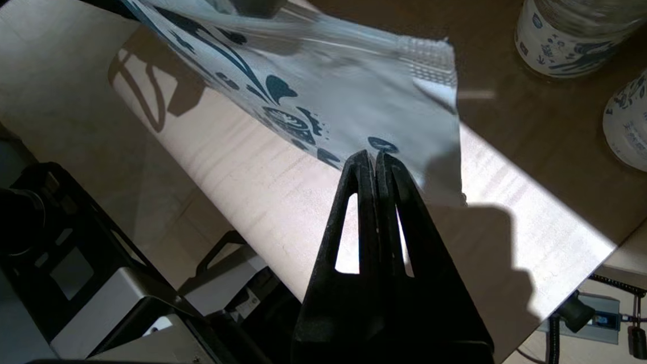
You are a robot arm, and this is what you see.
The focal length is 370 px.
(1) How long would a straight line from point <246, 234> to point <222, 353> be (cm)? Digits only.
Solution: 22.7
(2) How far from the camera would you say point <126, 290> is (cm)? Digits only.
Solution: 48.2
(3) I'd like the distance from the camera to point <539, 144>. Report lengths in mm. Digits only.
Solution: 273
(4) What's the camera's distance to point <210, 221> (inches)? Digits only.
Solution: 50.7
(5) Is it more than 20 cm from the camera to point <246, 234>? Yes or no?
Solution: yes
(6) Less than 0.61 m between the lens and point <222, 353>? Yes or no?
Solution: yes
